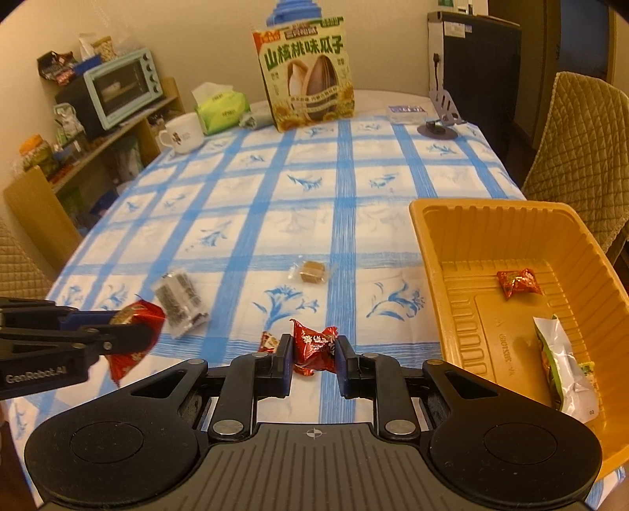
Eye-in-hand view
* **lens-to-blue-checked white cloth @ (346, 189) distance:** 414 millimetres.
* **depth reading for the crumpled dark-red candy wrapper @ (315, 348):** 131 millimetres.
* **the tall green sunflower-seed bag @ (307, 75) observed depth:** 525 millimetres.
* **the spot at pixel (309, 443) depth:** 52 millimetres.
* **farthest of the small red wrapped candy @ (518, 282) and the spot at pixel (74, 359):** The small red wrapped candy @ (518, 282).
